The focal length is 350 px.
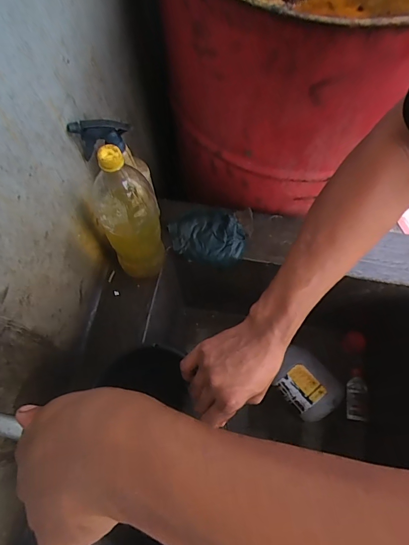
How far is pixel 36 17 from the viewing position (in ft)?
1.315

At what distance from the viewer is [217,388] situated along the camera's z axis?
38.7 centimetres

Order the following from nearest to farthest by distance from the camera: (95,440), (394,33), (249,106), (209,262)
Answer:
1. (95,440)
2. (394,33)
3. (249,106)
4. (209,262)

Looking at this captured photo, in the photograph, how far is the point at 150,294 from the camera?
2.435 feet

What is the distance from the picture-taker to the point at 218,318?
113.2 centimetres

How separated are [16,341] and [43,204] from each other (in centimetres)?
18.8

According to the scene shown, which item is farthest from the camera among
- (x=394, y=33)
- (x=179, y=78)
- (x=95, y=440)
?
(x=179, y=78)

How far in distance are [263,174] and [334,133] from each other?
160mm

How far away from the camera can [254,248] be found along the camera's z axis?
75.2 cm

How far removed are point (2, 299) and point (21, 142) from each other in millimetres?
190

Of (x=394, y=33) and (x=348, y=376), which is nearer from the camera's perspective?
(x=394, y=33)

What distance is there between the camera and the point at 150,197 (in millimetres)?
520

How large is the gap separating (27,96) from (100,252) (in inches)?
12.78

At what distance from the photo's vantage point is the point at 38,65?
426mm

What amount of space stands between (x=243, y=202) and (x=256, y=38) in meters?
0.390

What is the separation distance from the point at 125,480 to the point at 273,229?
25.93 inches

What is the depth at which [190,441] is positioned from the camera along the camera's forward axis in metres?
0.152

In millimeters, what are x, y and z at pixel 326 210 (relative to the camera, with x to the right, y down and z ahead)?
(135, -69, 393)

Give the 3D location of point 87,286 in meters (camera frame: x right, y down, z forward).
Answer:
(-0.222, 0.026, 0.672)

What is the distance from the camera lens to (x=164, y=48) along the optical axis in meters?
0.690

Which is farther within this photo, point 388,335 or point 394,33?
point 388,335

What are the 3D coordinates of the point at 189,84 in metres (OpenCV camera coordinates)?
(-0.025, -0.323, 0.610)

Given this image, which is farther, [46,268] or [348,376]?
[348,376]
